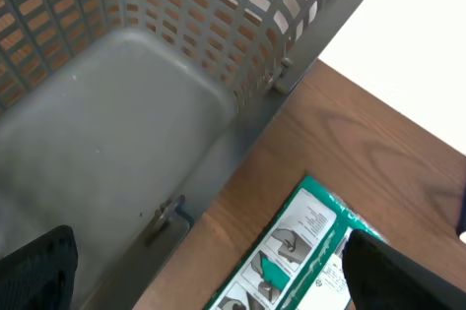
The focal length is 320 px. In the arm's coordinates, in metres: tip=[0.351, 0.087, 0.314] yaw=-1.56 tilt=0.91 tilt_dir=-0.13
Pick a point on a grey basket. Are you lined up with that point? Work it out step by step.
Grey basket: at (122, 103)
Going straight down, the gripper lands at: (161, 275)
Offset right in the picture ≈ -0.075 m
Offset up in the picture ≈ 0.225 m
Picture right, in the arm's axes = (cos(yaw), sin(yaw)) = (cos(-1.56), sin(-1.56)) = (0.011, -1.000)
Picture up, in the arm's axes = (-sin(yaw), cos(yaw)) = (1.000, 0.011)
Move = offset right * picture right + offset up * picture up = -0.075 * (0.011, -1.000) + 0.225 * (1.000, 0.011) = (0.224, 0.077) m
New position = tip + move = (0.351, 0.087) + (0.224, 0.077) = (0.575, 0.164) m
Length of the move = sqrt(0.224^2 + 0.077^2) = 0.237 m
Lined up (within 0.02 m)? 0.237 >= 0.02, so no
